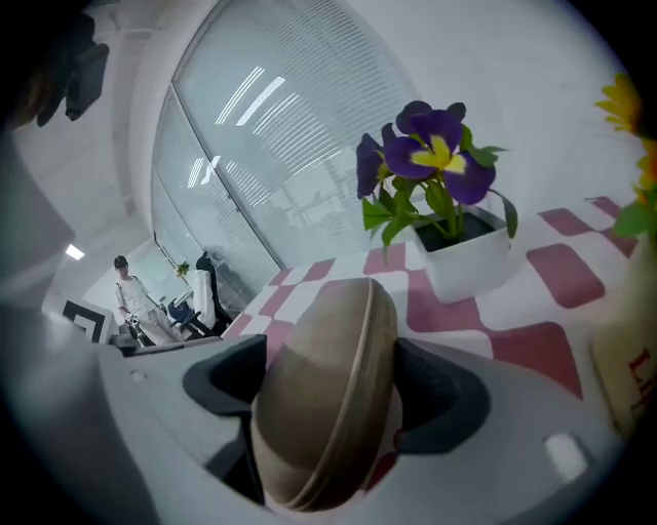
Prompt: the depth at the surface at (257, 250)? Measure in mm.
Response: 1122 mm.

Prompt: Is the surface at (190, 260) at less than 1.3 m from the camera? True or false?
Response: False.

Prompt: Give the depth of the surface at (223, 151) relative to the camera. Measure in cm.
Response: 69.9 cm.

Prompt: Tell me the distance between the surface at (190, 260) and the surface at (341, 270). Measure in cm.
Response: 282.8 cm.

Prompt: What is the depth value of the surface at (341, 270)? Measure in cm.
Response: 28.8 cm.

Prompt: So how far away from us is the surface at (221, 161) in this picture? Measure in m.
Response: 0.748 m.

